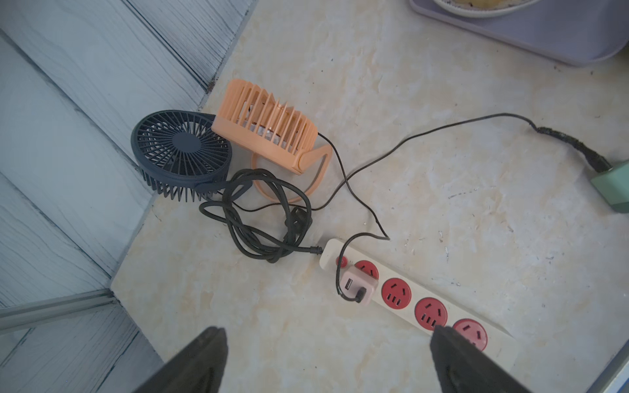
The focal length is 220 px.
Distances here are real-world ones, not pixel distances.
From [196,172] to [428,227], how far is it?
1.101ft

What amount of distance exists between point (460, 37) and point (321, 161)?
0.254 meters

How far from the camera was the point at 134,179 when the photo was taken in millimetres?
432

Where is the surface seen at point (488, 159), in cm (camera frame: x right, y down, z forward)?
(21.7, -6.2, 28.9)

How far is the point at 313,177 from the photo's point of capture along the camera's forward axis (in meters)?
0.357

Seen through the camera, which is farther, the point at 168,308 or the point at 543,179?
the point at 168,308

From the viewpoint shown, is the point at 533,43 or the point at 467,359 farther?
the point at 533,43

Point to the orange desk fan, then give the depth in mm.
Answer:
(268,126), 246 mm

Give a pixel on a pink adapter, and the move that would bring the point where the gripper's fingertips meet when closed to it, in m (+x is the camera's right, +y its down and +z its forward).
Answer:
[359,283], offset (0.042, 0.030, 0.158)

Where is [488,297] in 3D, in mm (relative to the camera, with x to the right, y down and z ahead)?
(209, 104, 277)

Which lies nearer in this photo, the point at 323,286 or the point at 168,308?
the point at 323,286

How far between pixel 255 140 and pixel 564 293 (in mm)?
390

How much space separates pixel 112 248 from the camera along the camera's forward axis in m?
0.462

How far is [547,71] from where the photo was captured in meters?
0.277

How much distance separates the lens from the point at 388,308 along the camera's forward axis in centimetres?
28.4

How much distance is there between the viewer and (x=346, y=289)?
0.258 metres

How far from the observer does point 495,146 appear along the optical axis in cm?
28.7

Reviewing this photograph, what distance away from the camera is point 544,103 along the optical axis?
275mm

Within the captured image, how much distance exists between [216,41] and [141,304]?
0.508m

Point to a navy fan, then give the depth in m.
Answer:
(183, 153), 0.315 m

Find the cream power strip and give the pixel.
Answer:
(395, 294)
